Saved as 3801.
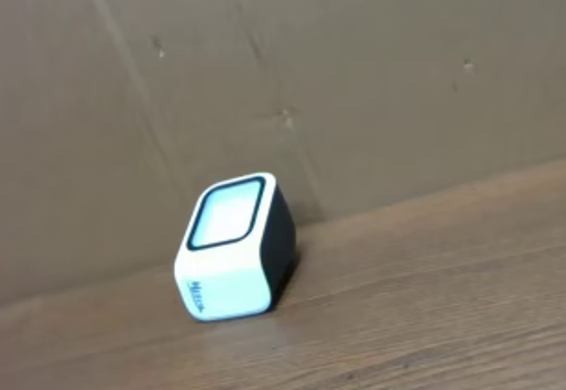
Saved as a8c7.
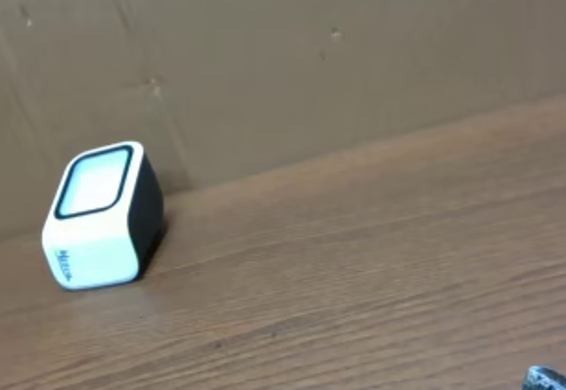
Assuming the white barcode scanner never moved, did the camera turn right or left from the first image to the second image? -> right
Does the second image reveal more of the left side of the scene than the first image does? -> no
